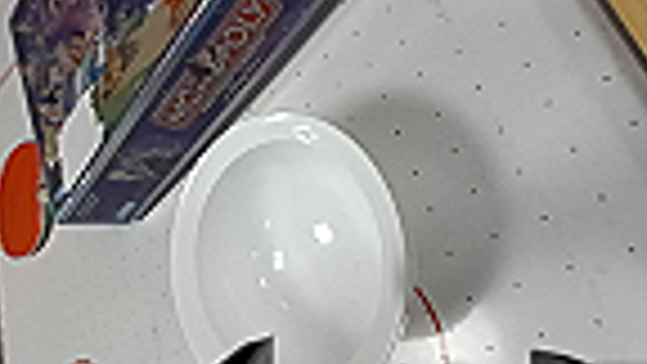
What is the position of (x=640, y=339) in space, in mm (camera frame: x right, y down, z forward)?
(133, 66, 165)

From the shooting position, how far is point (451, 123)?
0.215 meters

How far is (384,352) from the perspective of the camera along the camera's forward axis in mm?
157

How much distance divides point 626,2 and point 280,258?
221 millimetres

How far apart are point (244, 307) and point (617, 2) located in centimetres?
24.1

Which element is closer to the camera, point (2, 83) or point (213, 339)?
point (213, 339)

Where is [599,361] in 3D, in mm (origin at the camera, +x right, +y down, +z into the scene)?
(120, 78, 172)

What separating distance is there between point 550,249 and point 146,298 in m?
0.329

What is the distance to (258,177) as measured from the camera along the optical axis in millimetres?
242

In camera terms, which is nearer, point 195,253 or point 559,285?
point 559,285

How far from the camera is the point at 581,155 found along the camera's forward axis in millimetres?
180

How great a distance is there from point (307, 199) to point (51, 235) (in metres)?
0.389

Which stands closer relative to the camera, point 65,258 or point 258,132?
point 258,132

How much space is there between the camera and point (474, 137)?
8.21 inches

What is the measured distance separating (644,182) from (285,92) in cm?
21.3

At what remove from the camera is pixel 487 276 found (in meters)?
0.202

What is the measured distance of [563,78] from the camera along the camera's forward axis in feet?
0.610

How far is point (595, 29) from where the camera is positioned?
0.180 meters

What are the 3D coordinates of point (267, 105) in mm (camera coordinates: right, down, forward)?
(-41, -56, 298)

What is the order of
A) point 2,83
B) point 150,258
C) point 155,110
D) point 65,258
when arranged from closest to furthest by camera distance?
point 155,110 → point 150,258 → point 65,258 → point 2,83

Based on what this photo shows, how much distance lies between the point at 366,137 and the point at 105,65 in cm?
19.2

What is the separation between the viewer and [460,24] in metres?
0.215

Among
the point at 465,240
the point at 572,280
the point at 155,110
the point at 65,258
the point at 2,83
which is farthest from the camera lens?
the point at 2,83
